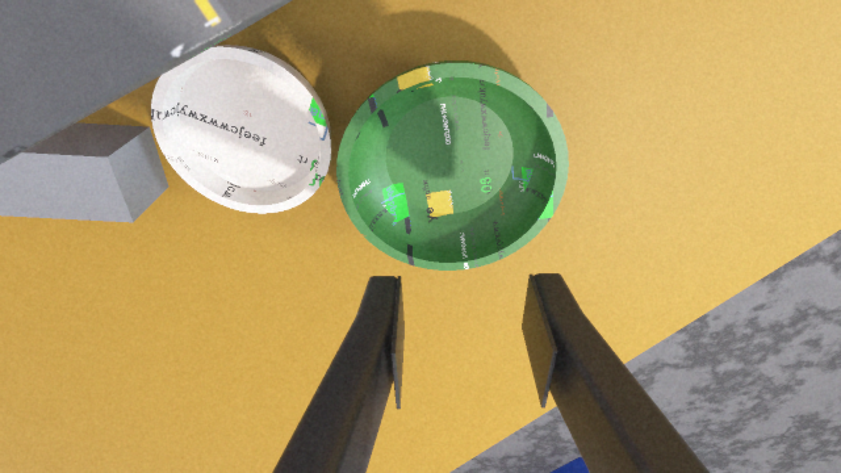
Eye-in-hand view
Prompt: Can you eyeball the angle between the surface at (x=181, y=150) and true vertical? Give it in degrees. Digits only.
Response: 10

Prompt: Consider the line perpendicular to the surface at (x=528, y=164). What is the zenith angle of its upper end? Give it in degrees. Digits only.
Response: 42

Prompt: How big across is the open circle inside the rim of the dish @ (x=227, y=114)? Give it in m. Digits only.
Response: 0.06

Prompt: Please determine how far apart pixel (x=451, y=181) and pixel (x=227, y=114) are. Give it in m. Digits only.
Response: 0.09

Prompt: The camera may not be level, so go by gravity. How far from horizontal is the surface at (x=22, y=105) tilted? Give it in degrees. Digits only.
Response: 0

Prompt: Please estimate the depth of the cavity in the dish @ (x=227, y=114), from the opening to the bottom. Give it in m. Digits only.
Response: 0.01

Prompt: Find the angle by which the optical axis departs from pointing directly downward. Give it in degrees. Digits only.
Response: 36

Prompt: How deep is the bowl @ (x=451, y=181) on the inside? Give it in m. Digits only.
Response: 0.02

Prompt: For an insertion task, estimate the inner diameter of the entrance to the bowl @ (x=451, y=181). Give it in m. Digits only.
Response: 0.08

